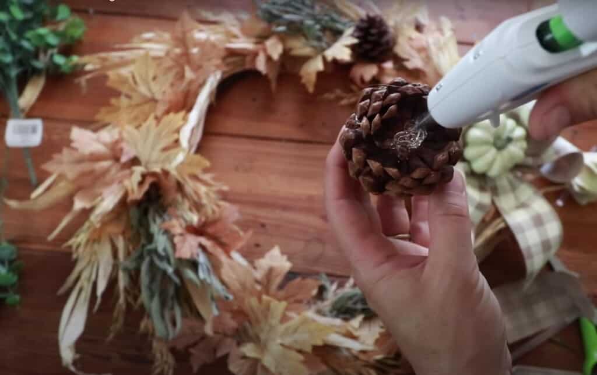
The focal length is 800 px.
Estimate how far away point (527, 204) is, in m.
0.761
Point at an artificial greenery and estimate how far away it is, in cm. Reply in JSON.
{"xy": [156, 268], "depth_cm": 73.6}
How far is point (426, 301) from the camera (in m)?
0.573
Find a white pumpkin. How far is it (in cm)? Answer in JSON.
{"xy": [495, 147], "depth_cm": 75.3}
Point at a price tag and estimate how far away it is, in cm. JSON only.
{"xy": [24, 132], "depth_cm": 84.8}
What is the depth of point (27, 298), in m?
0.790
